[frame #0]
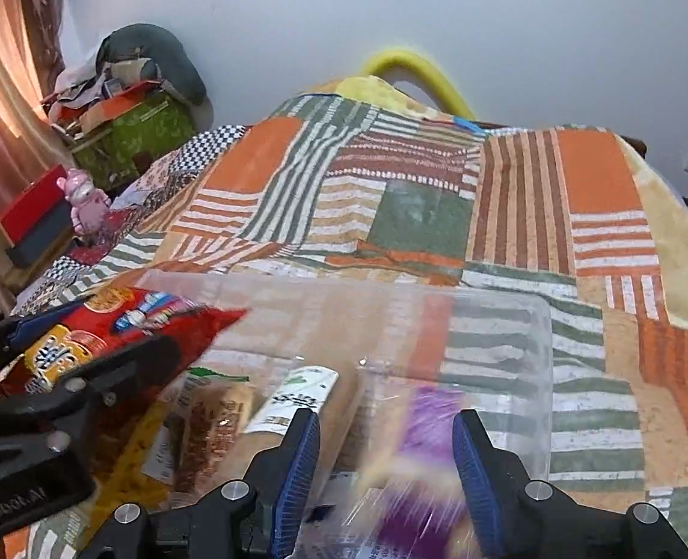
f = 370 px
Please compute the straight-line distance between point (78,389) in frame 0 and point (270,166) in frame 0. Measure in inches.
around 20 inches
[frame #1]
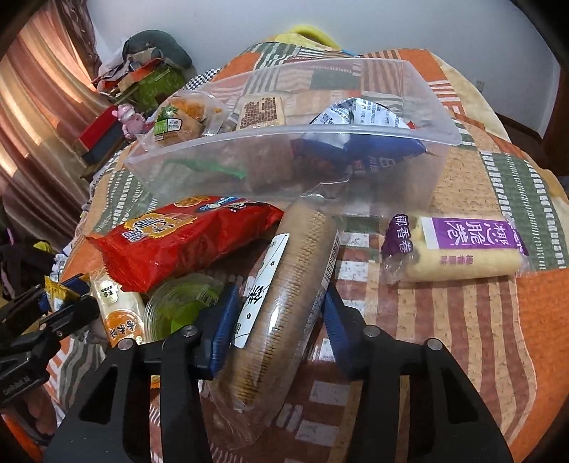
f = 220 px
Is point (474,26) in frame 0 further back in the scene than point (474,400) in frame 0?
yes
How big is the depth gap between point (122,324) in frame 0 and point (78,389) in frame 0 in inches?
around 2 inches
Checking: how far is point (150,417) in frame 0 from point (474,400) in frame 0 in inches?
around 7 inches
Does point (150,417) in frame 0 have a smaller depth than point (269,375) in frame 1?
no
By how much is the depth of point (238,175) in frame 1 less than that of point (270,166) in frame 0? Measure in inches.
16 inches
